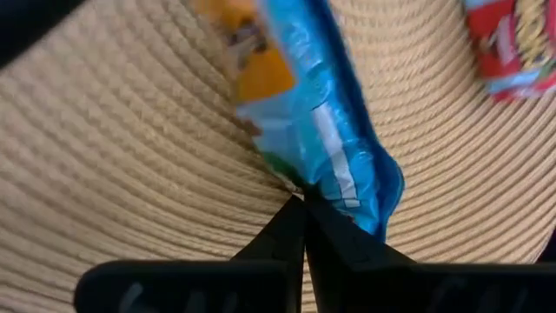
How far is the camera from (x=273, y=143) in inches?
3.62

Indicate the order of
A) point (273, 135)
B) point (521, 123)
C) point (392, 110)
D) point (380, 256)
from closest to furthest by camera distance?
1. point (380, 256)
2. point (273, 135)
3. point (392, 110)
4. point (521, 123)

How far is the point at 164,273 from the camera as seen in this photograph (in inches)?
1.36

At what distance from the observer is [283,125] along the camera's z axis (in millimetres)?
89

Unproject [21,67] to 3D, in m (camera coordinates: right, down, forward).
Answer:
(-0.065, -0.023, 0.070)

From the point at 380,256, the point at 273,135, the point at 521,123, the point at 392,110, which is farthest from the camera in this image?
the point at 521,123

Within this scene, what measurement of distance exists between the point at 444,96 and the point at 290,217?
0.089 meters

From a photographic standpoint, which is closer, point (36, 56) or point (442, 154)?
point (36, 56)

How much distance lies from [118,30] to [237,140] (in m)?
0.046

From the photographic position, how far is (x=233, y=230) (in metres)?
0.103

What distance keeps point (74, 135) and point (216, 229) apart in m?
0.053

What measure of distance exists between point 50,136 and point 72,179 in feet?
0.044

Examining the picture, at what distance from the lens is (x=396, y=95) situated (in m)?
0.111

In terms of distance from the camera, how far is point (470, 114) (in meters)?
0.129

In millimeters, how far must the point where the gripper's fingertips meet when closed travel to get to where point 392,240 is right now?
52

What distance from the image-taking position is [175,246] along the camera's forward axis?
9.7 centimetres

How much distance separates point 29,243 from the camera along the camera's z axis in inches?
3.21

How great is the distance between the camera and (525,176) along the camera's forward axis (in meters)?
0.155

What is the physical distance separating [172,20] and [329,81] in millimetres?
50

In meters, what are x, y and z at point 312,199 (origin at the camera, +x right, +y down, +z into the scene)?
(0.011, 0.014, 0.098)

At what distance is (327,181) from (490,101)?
96 mm

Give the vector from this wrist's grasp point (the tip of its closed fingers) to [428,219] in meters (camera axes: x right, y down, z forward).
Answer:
(0.063, 0.010, 0.027)

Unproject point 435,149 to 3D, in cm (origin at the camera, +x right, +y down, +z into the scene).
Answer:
(7.0, -0.5, 12.6)

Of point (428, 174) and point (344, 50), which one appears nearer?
point (344, 50)

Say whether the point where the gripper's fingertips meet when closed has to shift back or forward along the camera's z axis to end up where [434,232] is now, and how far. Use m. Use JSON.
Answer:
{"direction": "forward", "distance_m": 0.032}

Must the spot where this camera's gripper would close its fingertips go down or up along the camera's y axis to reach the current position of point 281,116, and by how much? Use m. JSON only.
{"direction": "up", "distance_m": 0.032}

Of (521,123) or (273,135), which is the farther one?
(521,123)
